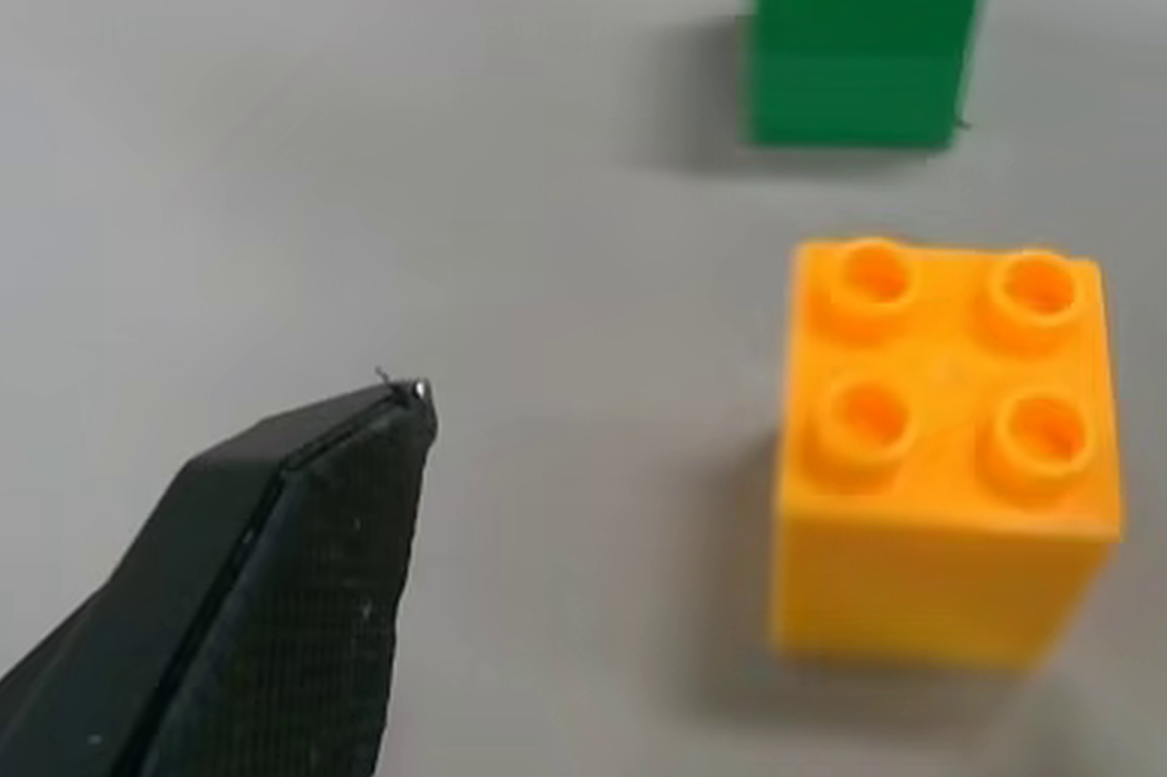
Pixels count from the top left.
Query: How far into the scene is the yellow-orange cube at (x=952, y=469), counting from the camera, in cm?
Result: 10.7 centimetres
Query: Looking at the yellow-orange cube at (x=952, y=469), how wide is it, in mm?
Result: 30 millimetres
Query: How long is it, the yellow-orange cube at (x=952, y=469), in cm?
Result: 4.3 centimetres
